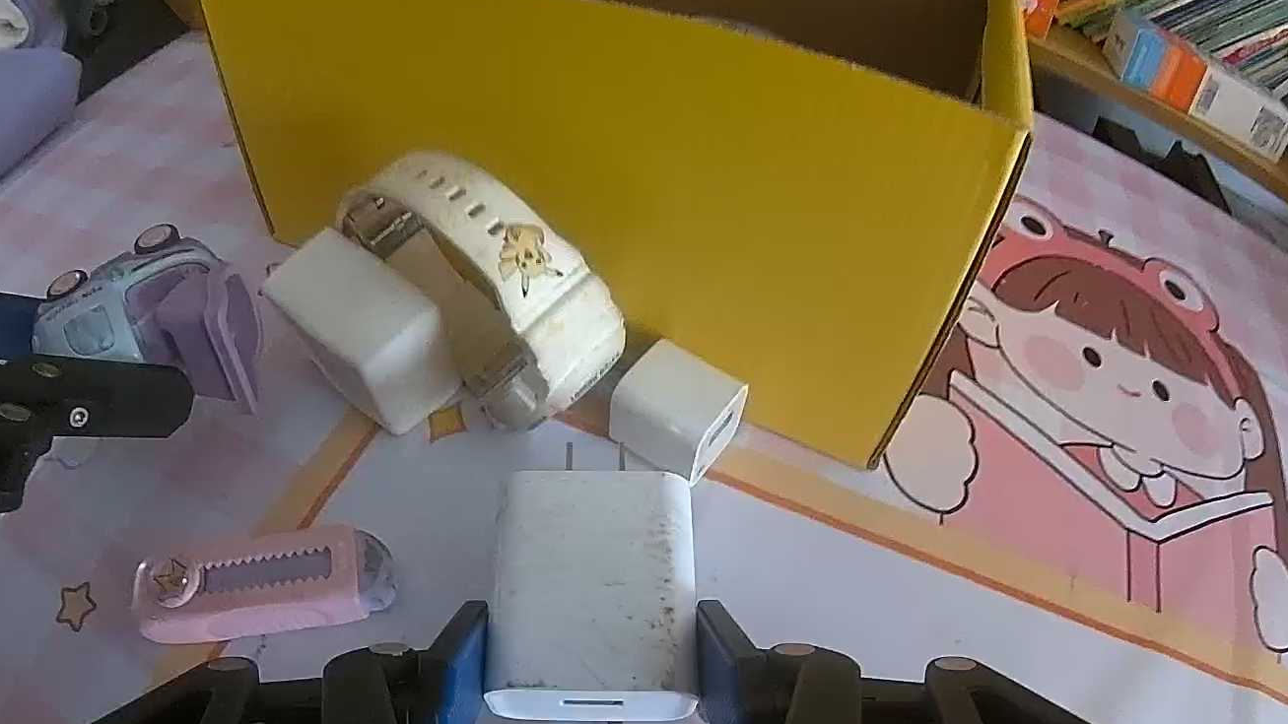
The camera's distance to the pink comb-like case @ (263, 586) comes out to 6.7 inches.
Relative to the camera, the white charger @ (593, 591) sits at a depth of 5.2 inches.
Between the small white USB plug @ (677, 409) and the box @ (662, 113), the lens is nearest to the box.
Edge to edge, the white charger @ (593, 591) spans 1.5 inches.
